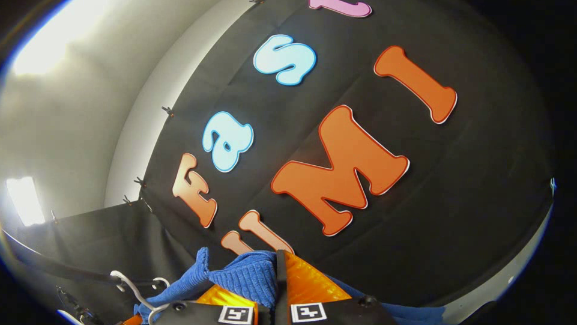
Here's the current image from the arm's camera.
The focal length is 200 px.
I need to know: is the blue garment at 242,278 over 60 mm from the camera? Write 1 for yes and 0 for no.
1

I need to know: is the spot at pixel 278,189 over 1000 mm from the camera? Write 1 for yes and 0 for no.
0

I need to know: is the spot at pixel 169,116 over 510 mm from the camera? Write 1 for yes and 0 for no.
1

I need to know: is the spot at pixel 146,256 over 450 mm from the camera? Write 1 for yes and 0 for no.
1

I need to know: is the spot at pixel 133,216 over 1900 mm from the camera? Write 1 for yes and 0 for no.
0

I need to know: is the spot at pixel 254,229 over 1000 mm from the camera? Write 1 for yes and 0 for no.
0

